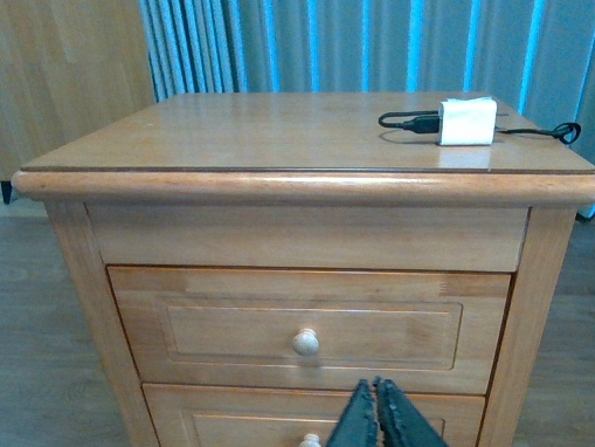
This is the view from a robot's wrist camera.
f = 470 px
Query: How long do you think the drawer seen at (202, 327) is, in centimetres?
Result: 36 centimeters.
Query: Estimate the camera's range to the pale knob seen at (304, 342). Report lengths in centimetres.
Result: 44 centimeters.
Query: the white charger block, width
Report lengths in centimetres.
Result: 5 centimeters.
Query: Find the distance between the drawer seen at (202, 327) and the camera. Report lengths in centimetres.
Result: 46 centimeters.
